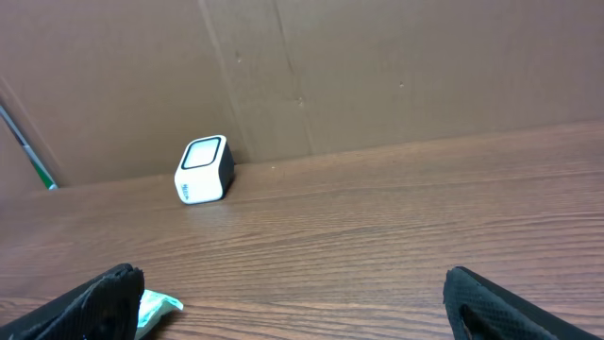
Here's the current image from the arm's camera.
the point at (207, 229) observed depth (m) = 0.489
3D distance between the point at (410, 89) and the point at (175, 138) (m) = 0.535
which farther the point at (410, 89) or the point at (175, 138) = point at (175, 138)
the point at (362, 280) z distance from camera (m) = 0.324
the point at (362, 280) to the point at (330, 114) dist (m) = 0.364
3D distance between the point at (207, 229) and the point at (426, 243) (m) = 0.324
